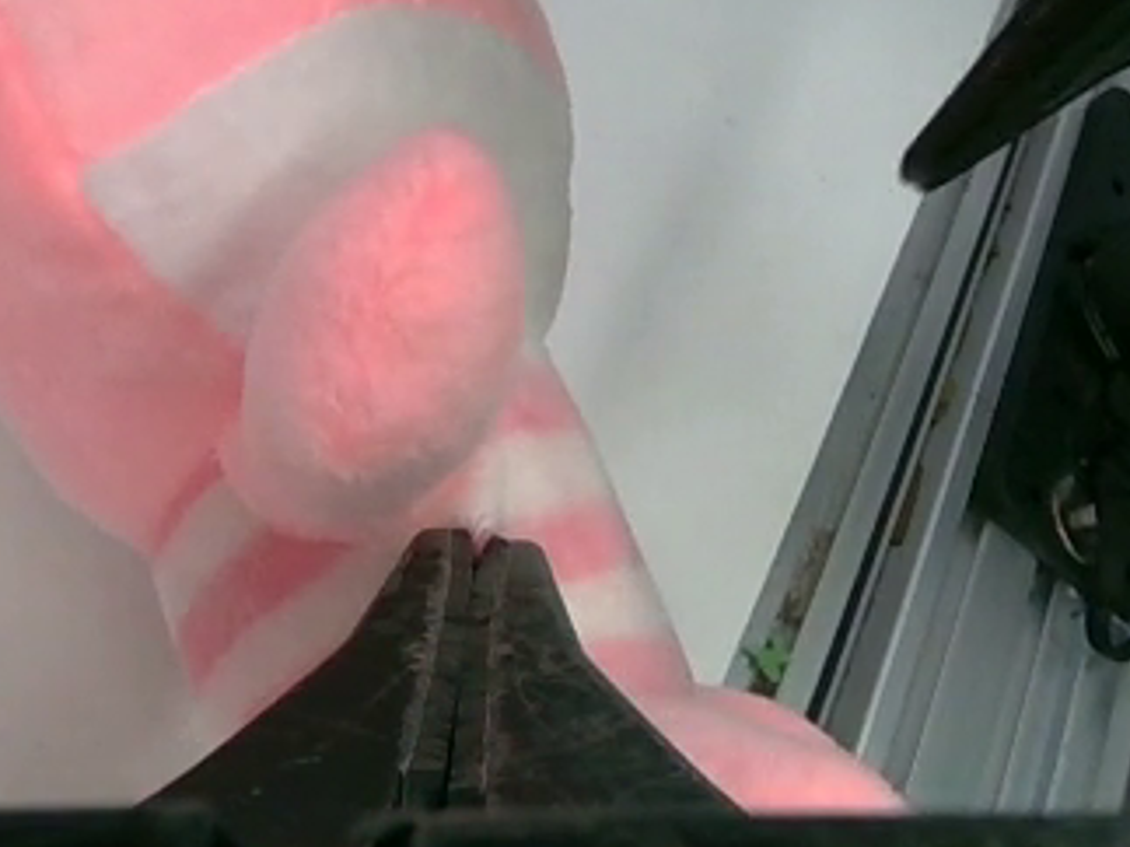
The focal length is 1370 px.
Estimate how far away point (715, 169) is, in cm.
39.6
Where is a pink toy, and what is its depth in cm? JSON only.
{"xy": [218, 117], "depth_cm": 14.4}
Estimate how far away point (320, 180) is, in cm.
14.6
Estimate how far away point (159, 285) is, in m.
0.15
